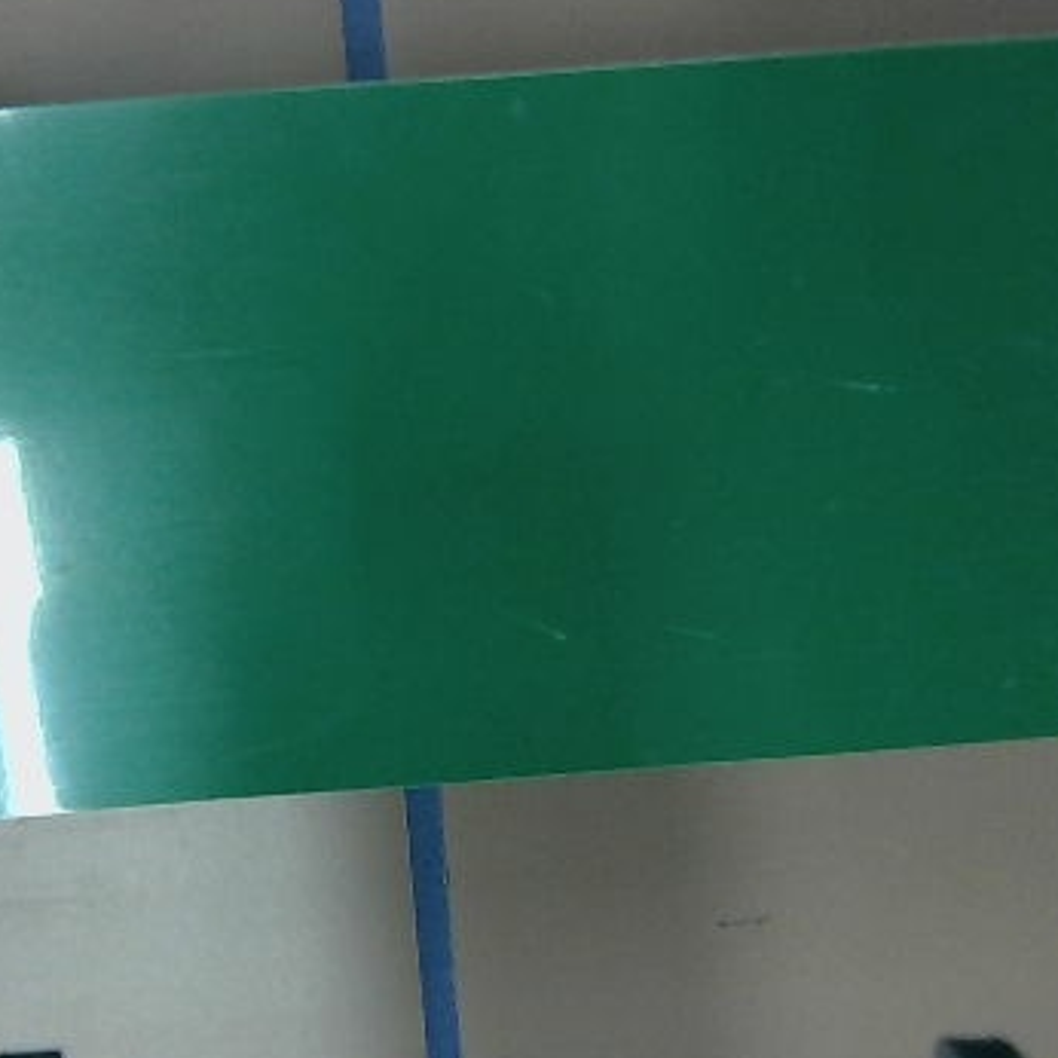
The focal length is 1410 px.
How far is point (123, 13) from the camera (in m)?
0.349
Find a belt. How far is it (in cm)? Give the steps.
Pixel: (371, 444)
Endpoints: (361, 89), (418, 781)
Span in the image = sqrt((418 - 361)^2 + (781 - 89)^2) = 694 px
Physical span: about 14.9 cm
Distance from the camera = focal length * physical span / span in the image = 1410 * 14.9 / 694 = 30.3 cm
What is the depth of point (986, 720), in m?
0.318
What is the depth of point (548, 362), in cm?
30.3
